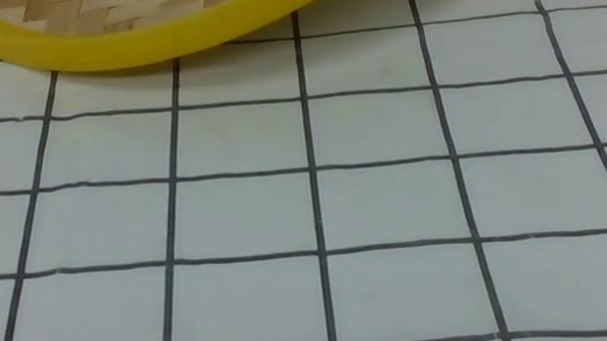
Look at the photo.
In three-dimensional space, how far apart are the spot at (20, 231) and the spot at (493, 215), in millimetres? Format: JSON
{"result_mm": 154}
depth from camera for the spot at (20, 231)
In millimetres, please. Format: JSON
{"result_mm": 343}
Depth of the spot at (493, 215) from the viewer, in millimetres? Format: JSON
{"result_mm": 339}
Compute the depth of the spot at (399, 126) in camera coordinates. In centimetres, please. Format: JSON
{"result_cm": 38}
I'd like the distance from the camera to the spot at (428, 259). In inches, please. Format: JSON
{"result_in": 13}
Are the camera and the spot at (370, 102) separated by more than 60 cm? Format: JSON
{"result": false}
